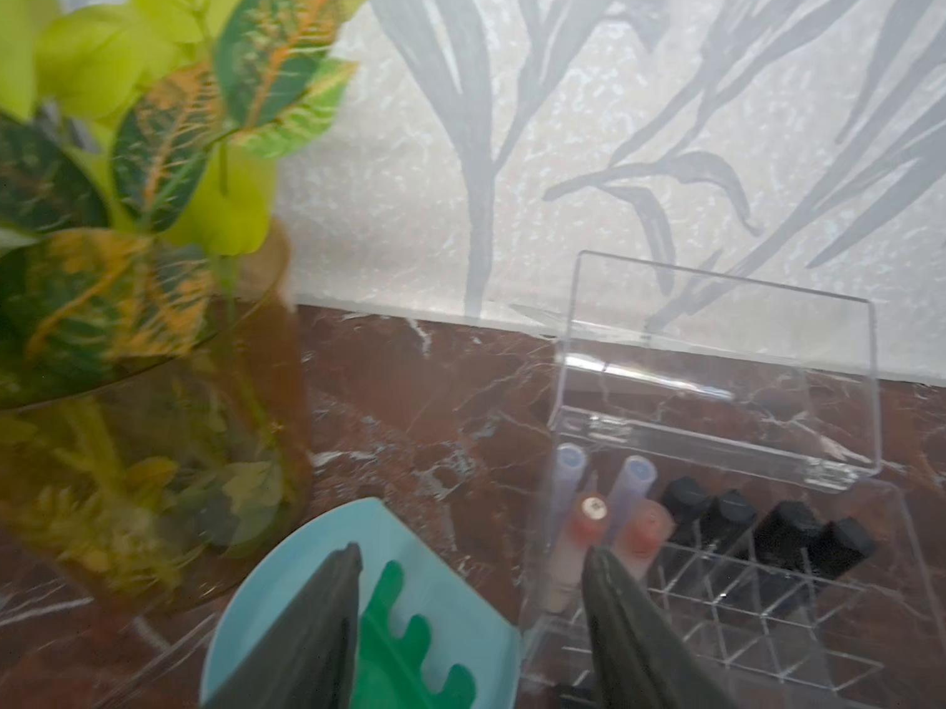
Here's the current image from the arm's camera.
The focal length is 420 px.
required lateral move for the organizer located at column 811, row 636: Right.
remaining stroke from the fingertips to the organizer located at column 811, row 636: 3.4 inches.
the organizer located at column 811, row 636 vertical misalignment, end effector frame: 7.0 inches down.
